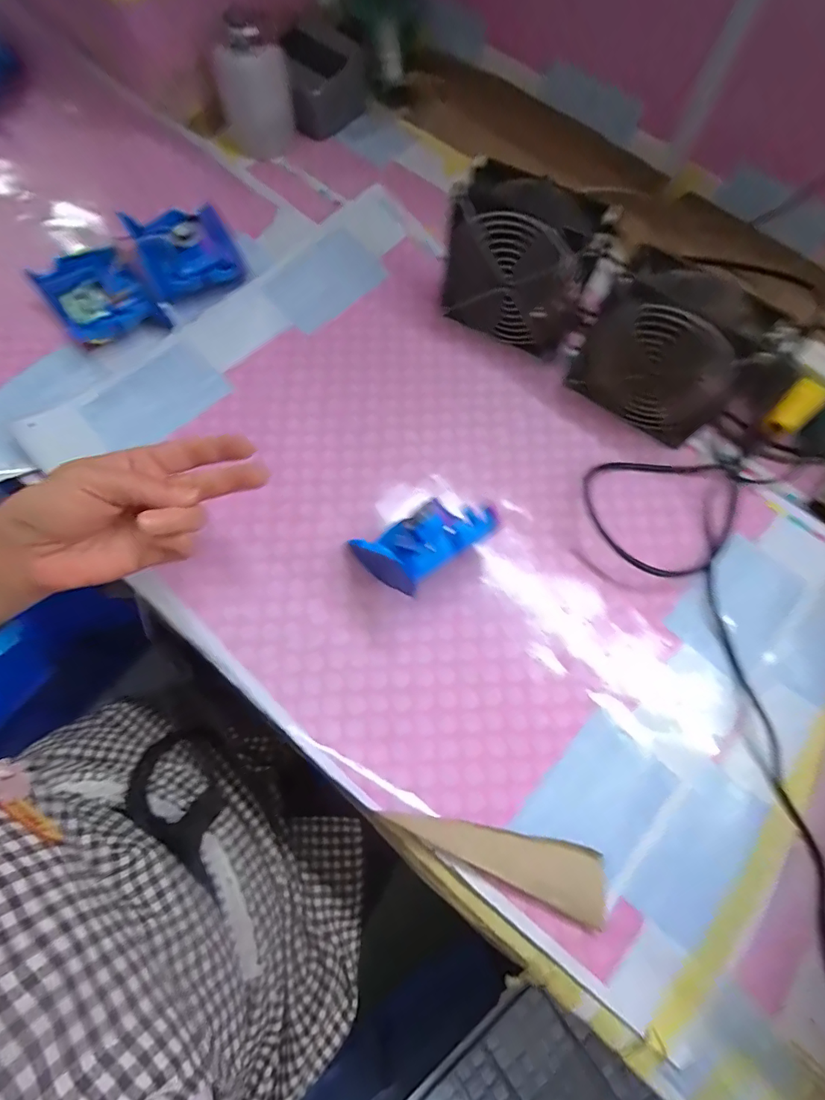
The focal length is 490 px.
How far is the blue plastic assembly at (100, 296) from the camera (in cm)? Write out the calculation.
Edge pixels: (27, 273), (171, 325)
Physical span ≈ 13.2 cm
Span in the image = sqrt((171 - 27)^2 + (325 - 273)^2) = 153 px
Depth = focal length * physical span / span in the image = 490 * 13.2 / 153 = 42.3 cm
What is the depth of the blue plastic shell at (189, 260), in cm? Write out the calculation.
Edge pixels: (118, 216), (246, 275)
Physical span ≈ 12.6 cm
Span in the image = sqrt((246 - 118)^2 + (275 - 216)^2) = 141 px
Depth = focal length * physical span / span in the image = 490 * 12.6 / 141 = 43.8 cm
